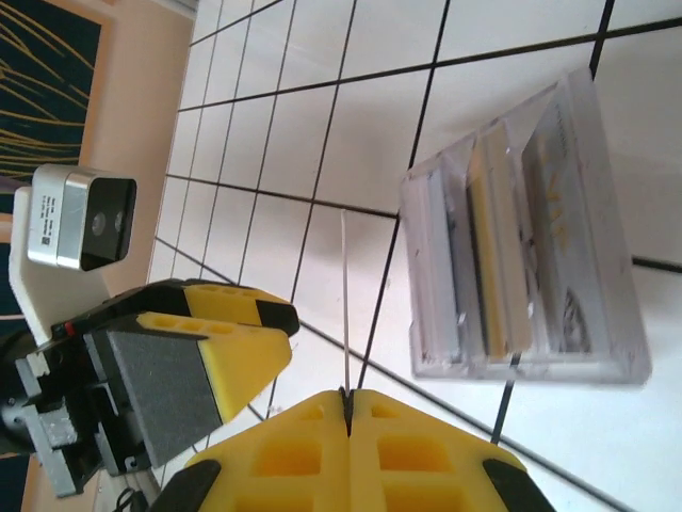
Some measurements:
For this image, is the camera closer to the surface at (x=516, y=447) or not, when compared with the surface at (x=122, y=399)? no
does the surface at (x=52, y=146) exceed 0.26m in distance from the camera yes
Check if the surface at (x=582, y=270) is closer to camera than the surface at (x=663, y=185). yes
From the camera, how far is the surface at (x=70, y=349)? about 0.174m
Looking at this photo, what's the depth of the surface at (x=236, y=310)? about 0.222m
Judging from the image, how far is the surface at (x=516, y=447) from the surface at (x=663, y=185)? about 0.135m
